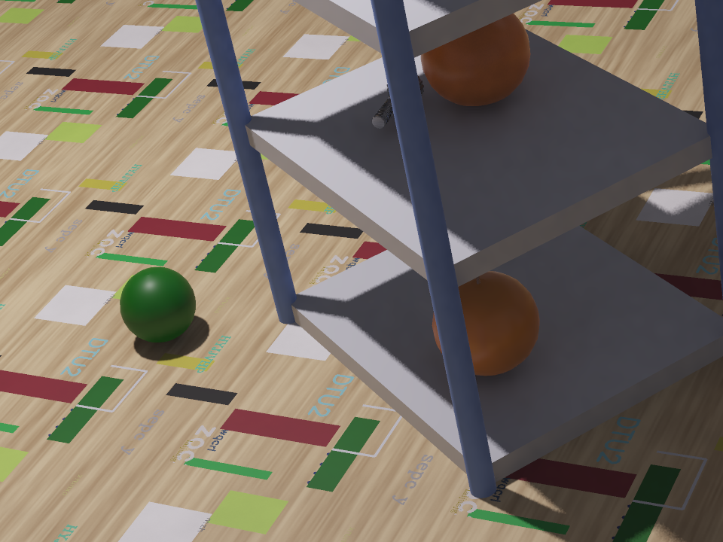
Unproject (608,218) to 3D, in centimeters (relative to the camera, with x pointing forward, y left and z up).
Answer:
(138.4, -18.9, 4.0)

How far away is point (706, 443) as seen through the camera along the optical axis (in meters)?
1.149

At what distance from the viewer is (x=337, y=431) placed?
48.41 inches

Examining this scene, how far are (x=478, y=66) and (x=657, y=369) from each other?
0.233m

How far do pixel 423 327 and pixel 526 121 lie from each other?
181mm

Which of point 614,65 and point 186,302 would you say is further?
point 614,65

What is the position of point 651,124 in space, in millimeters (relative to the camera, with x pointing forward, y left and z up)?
(1152, -185, 94)

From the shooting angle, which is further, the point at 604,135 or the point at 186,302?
the point at 186,302

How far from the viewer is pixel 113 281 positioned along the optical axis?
1443 millimetres

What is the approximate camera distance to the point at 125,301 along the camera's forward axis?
4.370 ft

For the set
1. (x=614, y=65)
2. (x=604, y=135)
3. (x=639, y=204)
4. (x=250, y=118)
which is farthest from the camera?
(x=614, y=65)

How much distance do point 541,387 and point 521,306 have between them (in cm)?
5.7

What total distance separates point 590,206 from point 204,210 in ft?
1.608

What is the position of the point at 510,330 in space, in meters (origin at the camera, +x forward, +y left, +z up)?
(1.183, -0.098, -0.039)

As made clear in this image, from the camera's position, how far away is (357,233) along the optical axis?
143.3 centimetres

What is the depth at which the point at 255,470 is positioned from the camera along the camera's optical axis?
1.211m

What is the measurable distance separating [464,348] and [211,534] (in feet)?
0.715

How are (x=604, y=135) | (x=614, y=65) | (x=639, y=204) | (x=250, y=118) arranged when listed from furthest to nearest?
(x=614, y=65) → (x=639, y=204) → (x=250, y=118) → (x=604, y=135)

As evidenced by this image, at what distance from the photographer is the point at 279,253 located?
1.314m

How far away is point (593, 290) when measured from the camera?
1282mm

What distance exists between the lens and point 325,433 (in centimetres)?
123.1

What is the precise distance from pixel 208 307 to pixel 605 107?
1.213 ft
